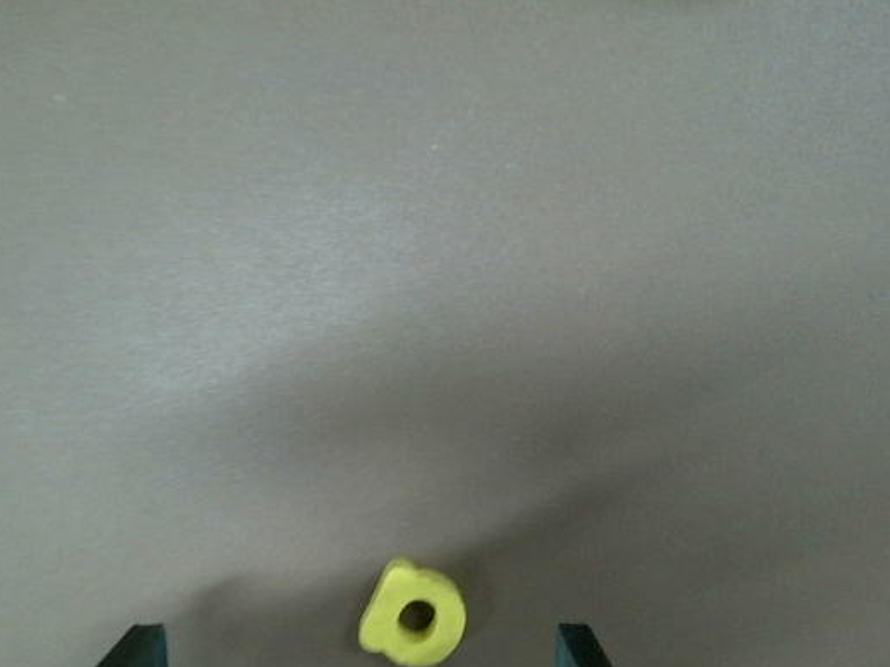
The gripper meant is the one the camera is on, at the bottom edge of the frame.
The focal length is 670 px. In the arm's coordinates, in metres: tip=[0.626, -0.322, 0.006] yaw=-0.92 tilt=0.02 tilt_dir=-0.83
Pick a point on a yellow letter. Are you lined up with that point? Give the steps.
Yellow letter: at (415, 614)
Going straight down, the gripper lands at: (364, 624)
Gap right in the picture ≈ 0.014 m
Gap up in the picture ≈ 0.000 m
Picture right, in the arm's axes = (cos(yaw), sin(yaw)) = (cos(-0.92), sin(-0.92)) = (0.606, -0.796)
Picture up, in the arm's axes = (-sin(yaw), cos(yaw)) = (0.796, 0.606)
Move = gap right * picture right + gap up * picture up = 0.014 * (0.606, -0.796) + 0.000 * (0.796, 0.606) = (0.008, -0.011) m
New position = tip + move = (0.626, -0.322) + (0.008, -0.011) = (0.634, -0.333) m
Distance to move = sqrt(0.008^2 + (-0.011)^2) = 0.014 m
Lined up (within 0.02 m)? 0.014 < 0.02, so yes
